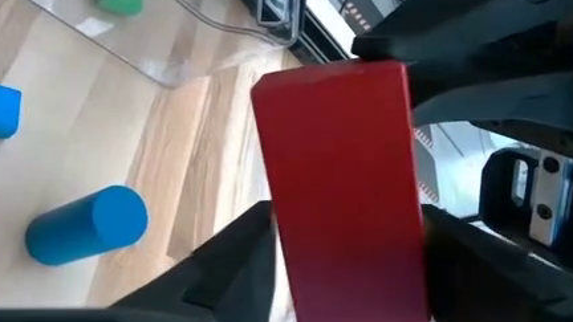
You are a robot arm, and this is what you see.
> In this picture, how far from the camera is point (127, 104)?
(A) 0.304 m
(B) 0.667 m
(C) 0.139 m
(D) 0.063 m
A
> In terms of depth, which comes first from the camera: point (373, 159) or the blue cylinder at (85, 224)?
(A) point (373, 159)
(B) the blue cylinder at (85, 224)
A
> Tell me if point (349, 131) is nearer to the camera than 0.12 m.
(A) No
(B) Yes
B
> At what distance from the camera does point (214, 139) appear?
(A) 0.218 m
(B) 0.365 m
B
